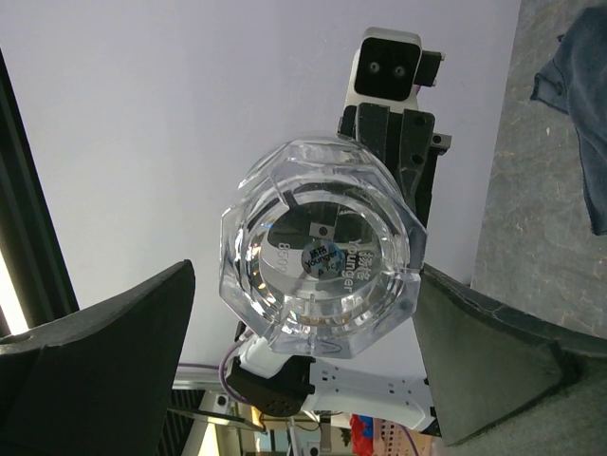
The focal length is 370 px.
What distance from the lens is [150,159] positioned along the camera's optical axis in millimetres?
757

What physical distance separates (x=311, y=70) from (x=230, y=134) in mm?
197

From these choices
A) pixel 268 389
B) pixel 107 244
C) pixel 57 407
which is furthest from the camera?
pixel 107 244

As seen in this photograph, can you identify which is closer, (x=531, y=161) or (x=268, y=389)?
(x=268, y=389)

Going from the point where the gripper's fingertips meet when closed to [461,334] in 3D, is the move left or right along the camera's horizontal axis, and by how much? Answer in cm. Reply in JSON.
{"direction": "right", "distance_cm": 4.4}

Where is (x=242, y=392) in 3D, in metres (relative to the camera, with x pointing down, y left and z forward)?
(0.219, 0.082, 0.494)

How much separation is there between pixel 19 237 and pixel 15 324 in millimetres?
477

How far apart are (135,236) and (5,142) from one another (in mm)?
1750

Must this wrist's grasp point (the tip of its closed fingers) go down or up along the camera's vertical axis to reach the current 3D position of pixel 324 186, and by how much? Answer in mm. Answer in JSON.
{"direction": "up", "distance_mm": 30}

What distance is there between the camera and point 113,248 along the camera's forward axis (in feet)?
2.76

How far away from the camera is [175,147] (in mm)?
747

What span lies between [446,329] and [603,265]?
0.41 meters

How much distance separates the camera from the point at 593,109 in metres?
0.38

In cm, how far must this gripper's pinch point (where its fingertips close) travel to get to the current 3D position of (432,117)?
15.7

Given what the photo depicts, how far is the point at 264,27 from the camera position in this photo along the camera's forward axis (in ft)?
2.16

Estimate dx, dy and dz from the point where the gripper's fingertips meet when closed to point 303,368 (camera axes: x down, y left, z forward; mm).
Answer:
(183, -1, 384)

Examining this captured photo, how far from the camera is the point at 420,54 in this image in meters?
0.25

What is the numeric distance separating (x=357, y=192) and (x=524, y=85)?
580 mm

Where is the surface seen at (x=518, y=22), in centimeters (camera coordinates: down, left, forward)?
(-32.2, -33.5, 57.1)

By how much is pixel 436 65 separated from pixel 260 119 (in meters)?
0.51

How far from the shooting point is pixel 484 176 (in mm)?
748

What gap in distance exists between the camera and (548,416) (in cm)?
6.5

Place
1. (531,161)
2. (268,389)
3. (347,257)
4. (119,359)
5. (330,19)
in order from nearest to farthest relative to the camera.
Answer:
1. (119,359)
2. (347,257)
3. (268,389)
4. (531,161)
5. (330,19)

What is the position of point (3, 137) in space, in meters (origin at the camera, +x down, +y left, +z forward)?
(-0.492, 1.608, 1.964)

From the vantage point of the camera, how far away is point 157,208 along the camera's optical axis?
0.80m

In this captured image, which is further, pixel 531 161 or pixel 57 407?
pixel 531 161

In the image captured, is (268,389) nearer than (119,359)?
No
